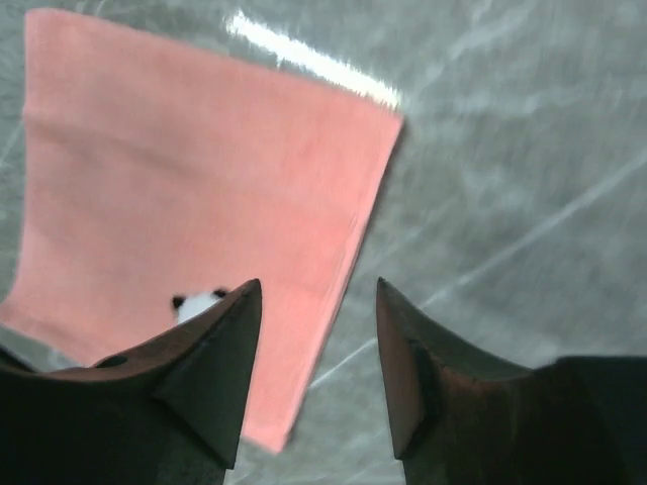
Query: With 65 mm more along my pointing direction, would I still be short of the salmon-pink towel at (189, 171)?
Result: Yep
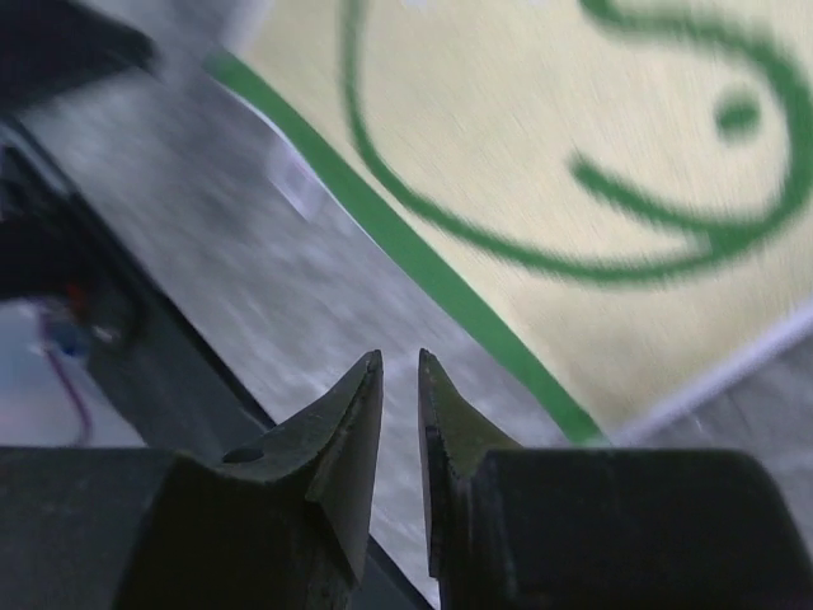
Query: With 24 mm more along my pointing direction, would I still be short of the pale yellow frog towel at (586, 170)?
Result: Yep
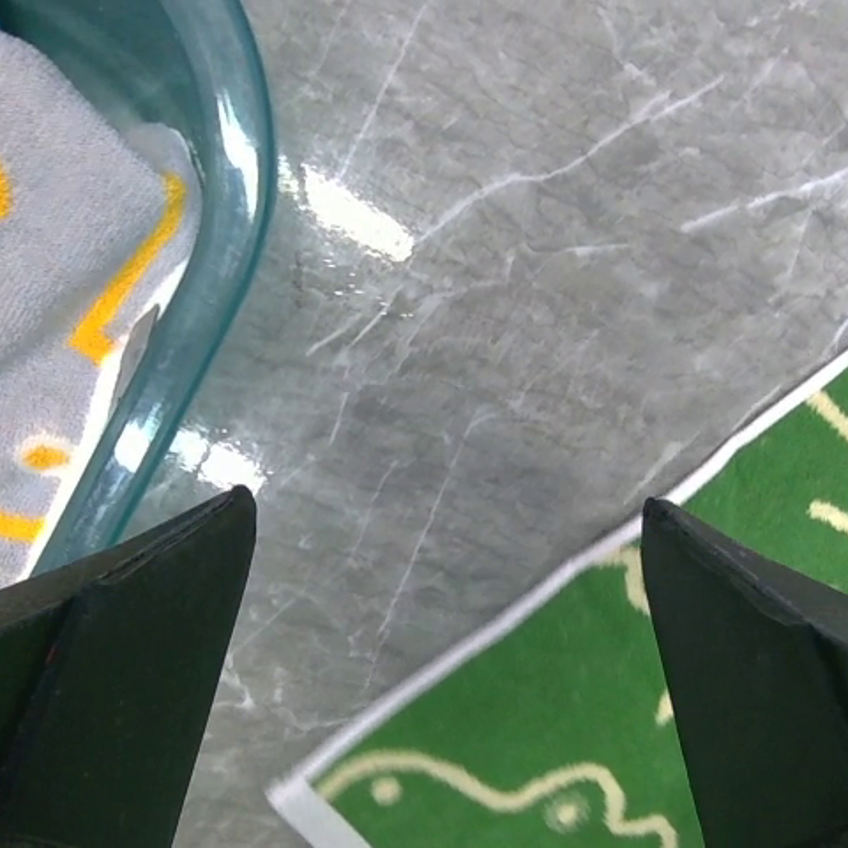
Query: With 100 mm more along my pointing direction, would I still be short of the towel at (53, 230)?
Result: Nope
